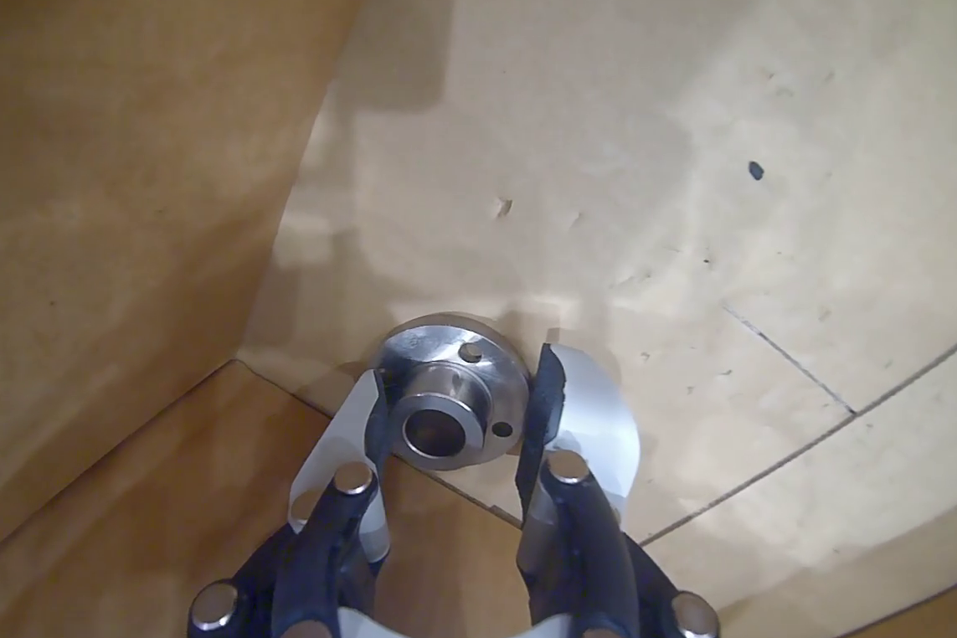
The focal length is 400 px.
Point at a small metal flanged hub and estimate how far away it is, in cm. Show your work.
Position in the image: (458, 388)
Edges: (435, 315), (474, 463)
Apparent span = √((474 − 435)² + (463 − 315)²) = 153 px
Real span ≈ 4.6 cm
Depth = focal length × real span / apparent span = 400 × 4.6 / 153 = 12.0 cm
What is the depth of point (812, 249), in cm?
9.5
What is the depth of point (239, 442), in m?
0.12
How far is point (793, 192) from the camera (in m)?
0.09
